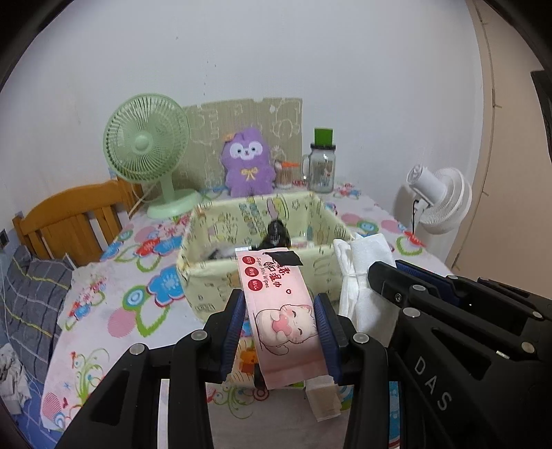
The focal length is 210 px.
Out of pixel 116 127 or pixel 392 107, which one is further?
pixel 392 107

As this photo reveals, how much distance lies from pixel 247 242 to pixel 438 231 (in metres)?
0.72

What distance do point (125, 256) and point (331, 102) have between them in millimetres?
727

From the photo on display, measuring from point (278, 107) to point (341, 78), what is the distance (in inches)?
9.57

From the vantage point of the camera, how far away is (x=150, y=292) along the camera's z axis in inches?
11.35

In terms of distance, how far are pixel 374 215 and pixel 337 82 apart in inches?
18.18

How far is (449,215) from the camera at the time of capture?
56.2cm

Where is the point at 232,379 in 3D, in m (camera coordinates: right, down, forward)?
(-0.044, 0.131, 0.168)

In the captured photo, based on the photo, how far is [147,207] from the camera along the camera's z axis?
1.879 feet

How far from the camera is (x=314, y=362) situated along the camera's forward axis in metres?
0.09

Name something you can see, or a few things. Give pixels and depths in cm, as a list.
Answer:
- green desk fan (147, 155): 37.1 cm
- purple plush toy (248, 162): 53.6 cm
- green lid (324, 137): 51.4 cm
- patterned board (242, 121): 57.1 cm
- pink pack (281, 311): 11.1 cm
- fabric storage box (207, 276): 19.4 cm

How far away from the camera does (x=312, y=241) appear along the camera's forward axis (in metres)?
0.35

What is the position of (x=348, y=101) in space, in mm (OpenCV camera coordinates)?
(236, -470, 577)

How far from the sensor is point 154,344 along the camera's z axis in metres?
0.21

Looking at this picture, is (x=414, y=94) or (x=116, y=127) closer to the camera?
(x=116, y=127)

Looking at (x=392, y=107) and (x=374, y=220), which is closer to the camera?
(x=374, y=220)

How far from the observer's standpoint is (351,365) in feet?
0.21

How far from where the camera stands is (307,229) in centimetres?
36.3
